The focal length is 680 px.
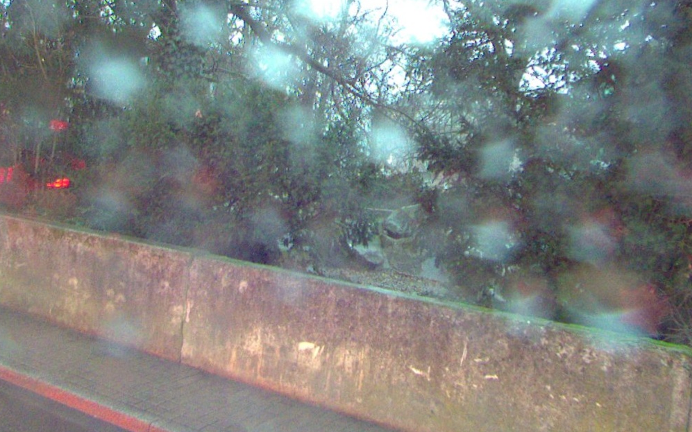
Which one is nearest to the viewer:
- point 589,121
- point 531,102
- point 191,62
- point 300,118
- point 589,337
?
point 589,337

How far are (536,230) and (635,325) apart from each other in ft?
3.56

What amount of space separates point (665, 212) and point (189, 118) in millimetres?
4033

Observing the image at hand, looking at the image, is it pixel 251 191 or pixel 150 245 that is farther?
pixel 150 245

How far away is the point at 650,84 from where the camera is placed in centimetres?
563

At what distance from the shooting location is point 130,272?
5295 millimetres

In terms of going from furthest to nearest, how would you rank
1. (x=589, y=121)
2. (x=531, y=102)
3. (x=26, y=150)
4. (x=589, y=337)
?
(x=26, y=150) → (x=589, y=121) → (x=531, y=102) → (x=589, y=337)

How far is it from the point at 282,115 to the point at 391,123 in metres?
8.69

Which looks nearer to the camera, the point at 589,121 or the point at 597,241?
the point at 597,241

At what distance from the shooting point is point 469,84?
16.7 ft

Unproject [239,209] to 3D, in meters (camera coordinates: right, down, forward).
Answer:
(-1.01, -0.06, 6.45)

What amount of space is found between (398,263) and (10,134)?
40.5 ft

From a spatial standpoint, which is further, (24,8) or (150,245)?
(24,8)

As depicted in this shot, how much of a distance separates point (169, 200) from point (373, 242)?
204cm

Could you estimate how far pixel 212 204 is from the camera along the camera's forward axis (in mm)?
6117

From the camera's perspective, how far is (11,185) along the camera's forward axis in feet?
26.2

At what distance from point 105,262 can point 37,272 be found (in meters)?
0.85

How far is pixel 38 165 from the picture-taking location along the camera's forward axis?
26.5 ft

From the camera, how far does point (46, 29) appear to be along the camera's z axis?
8.39 m

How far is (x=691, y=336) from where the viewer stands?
17.7 feet

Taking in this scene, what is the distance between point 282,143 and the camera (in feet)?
19.8

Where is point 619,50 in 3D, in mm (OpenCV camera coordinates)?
(2092, -1227, 5403)

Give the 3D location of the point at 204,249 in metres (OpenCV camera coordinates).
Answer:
(-1.32, 0.30, 6.29)
